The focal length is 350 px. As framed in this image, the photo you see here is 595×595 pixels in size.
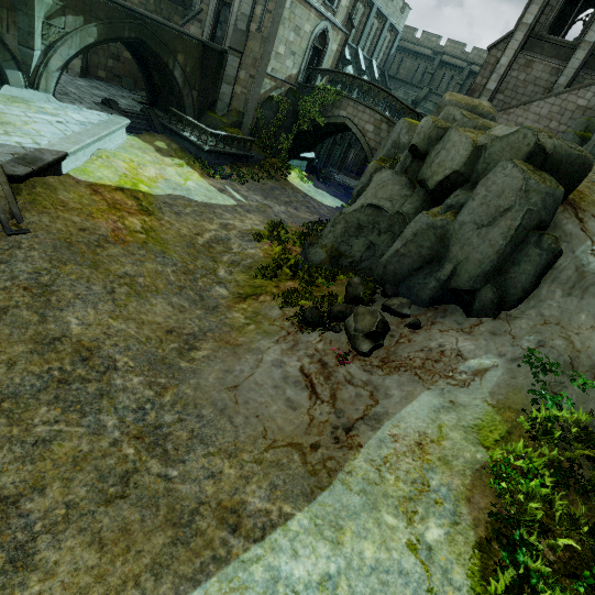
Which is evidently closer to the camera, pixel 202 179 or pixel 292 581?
pixel 292 581

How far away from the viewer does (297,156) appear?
27.5 metres

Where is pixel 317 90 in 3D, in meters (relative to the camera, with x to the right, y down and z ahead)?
(1.37, -14.04, 23.21)

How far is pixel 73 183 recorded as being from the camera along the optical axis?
12.3m

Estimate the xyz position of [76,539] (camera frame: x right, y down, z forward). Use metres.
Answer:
(-2.85, 3.12, 4.84)

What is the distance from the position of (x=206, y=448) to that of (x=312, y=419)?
2077 millimetres

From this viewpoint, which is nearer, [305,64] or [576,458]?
[576,458]

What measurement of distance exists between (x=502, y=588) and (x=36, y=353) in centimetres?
832

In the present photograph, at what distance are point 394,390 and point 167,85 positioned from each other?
76.3ft

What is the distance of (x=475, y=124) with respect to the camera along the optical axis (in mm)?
11860

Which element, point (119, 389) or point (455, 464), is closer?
point (455, 464)

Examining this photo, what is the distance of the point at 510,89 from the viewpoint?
19.7 m

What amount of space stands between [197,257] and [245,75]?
54.8 feet

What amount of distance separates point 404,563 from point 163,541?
3450 millimetres

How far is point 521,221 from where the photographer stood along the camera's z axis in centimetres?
794

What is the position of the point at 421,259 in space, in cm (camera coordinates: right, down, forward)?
(361, -113, 999)

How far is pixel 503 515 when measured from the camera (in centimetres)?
563

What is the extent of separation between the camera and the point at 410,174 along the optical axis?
13.3 metres

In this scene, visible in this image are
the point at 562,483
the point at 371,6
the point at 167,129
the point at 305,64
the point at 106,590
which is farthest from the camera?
the point at 371,6

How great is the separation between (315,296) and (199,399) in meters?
4.30

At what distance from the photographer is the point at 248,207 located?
18.3 metres

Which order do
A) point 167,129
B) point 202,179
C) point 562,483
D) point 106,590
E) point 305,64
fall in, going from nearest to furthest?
point 106,590 → point 562,483 → point 202,179 → point 167,129 → point 305,64

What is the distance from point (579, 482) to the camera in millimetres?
5993
